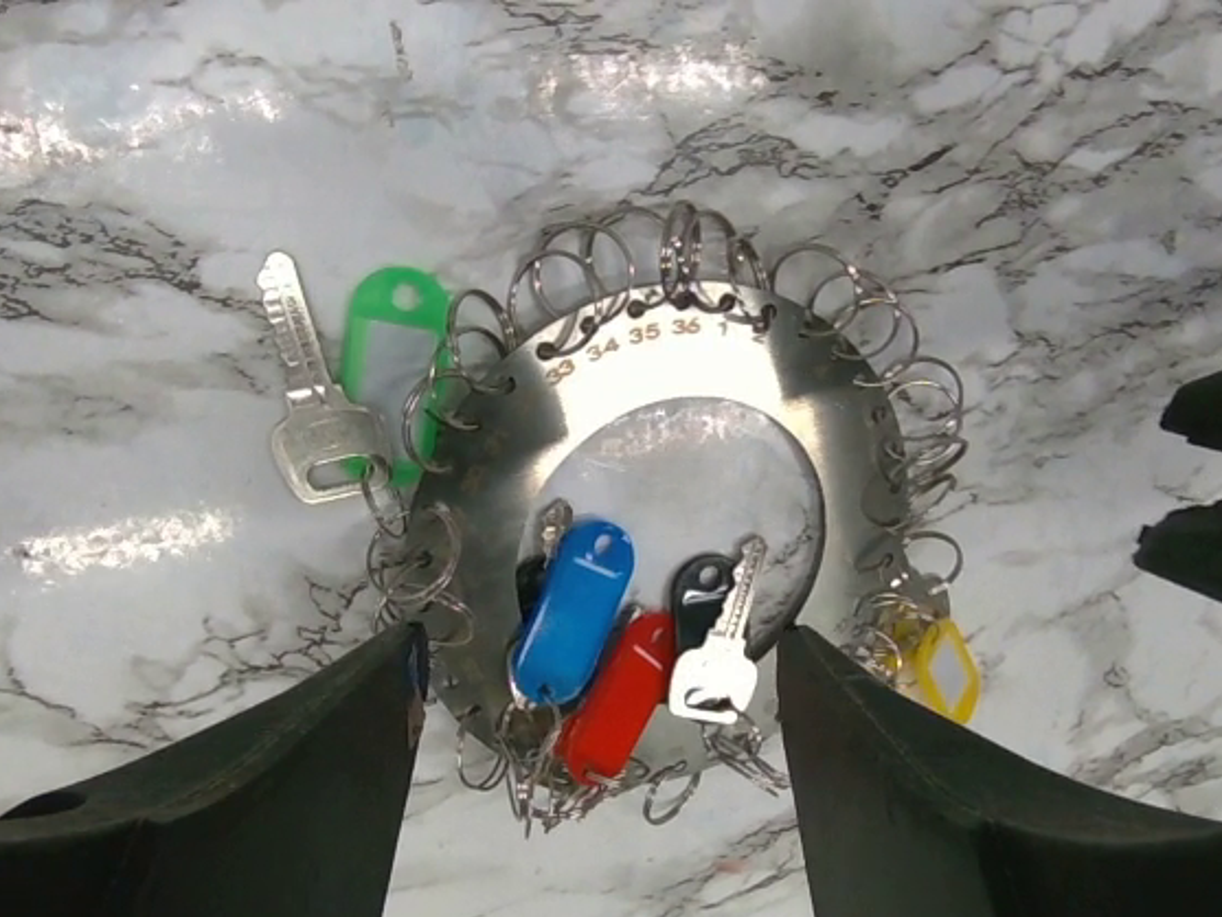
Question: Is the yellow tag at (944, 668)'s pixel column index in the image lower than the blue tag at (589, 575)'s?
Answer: no

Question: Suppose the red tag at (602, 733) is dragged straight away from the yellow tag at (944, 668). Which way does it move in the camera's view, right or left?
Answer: left

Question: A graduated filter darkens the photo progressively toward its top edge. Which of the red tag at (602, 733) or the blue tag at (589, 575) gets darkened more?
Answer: the blue tag

